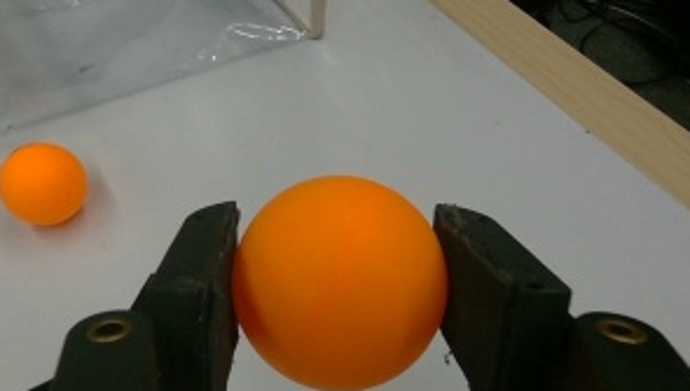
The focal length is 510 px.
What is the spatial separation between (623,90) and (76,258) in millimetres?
403

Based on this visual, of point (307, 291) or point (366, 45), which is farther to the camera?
point (366, 45)

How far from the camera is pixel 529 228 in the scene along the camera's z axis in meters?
0.290

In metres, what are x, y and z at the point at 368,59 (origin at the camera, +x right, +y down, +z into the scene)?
(0.015, -0.094, 0.362)

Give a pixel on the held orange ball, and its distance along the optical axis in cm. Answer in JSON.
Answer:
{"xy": [340, 282], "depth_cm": 8.2}

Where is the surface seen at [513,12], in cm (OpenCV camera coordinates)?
(14.4, -15.8, 46.3)

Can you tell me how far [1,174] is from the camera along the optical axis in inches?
8.69

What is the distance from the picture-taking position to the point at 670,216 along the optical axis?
1.019ft

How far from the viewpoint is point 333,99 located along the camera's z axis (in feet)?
1.089

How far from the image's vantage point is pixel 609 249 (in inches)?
11.40

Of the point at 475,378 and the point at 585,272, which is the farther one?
the point at 585,272

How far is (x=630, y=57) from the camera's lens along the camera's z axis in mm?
1538

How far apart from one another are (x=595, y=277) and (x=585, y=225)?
3.3 cm

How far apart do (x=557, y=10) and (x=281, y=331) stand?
5.876ft

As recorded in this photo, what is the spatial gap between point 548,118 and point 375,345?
30.6 cm

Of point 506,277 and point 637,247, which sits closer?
point 506,277

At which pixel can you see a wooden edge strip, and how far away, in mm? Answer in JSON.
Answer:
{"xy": [606, 99], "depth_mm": 404}

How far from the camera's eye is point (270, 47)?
0.355 m

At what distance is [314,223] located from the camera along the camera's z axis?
8.7 cm
